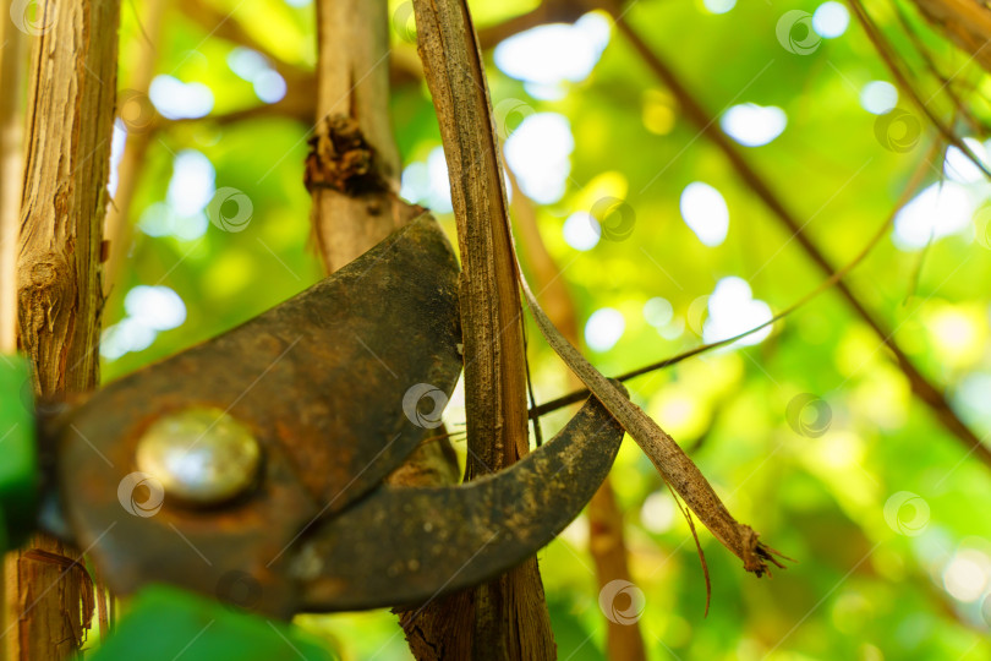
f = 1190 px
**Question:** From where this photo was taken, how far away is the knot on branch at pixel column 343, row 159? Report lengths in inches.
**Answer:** 9.2 in

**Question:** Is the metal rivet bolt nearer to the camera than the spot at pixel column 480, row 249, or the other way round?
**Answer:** The metal rivet bolt

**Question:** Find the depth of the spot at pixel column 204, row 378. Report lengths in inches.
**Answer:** 6.5 in

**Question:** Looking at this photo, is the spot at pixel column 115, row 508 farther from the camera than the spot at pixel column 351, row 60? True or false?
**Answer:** False

